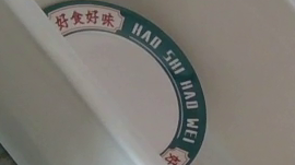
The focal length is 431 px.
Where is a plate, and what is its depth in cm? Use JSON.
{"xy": [140, 87], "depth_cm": 40.9}
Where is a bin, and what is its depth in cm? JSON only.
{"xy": [276, 115], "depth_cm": 42.8}
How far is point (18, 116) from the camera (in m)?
0.30
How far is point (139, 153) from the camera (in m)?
0.21
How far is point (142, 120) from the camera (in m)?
0.40
